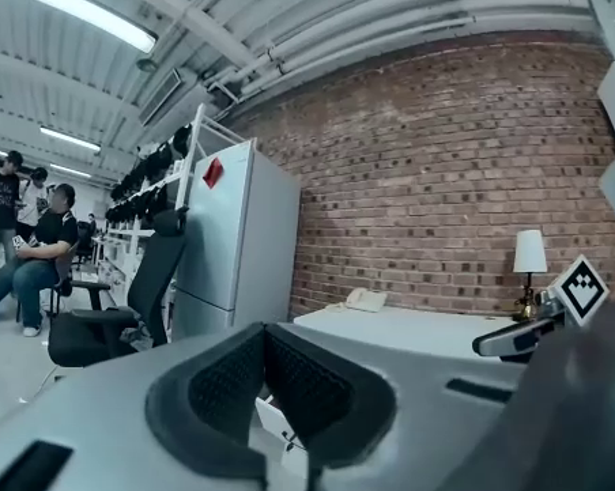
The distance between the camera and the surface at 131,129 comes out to 228 cm.
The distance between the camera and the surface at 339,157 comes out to 133 cm.
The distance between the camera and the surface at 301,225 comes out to 142 cm.
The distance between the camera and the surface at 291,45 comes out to 111 cm.
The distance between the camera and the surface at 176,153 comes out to 132 cm.
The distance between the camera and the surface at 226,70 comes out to 144 cm.
